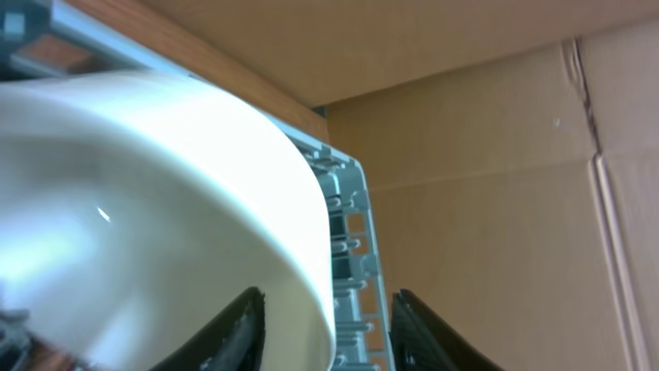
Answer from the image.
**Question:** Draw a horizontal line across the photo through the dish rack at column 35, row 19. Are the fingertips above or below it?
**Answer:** below

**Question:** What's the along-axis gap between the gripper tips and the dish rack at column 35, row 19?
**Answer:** ~66 mm

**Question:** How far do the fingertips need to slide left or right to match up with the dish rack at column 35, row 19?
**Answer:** left 109 mm

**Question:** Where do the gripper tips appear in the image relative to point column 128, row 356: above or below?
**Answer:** above

